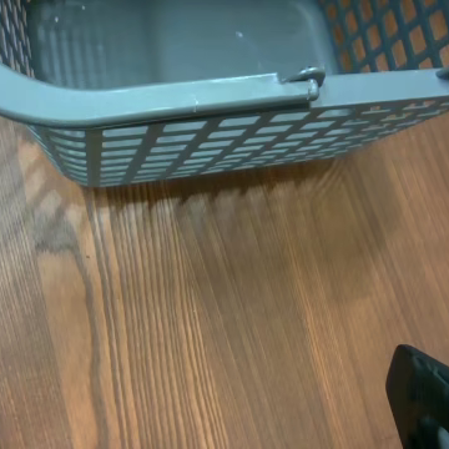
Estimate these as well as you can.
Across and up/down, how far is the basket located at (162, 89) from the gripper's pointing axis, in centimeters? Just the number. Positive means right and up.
(-1, 5)
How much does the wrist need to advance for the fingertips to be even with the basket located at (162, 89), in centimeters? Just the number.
11
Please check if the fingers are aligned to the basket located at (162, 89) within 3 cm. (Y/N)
N
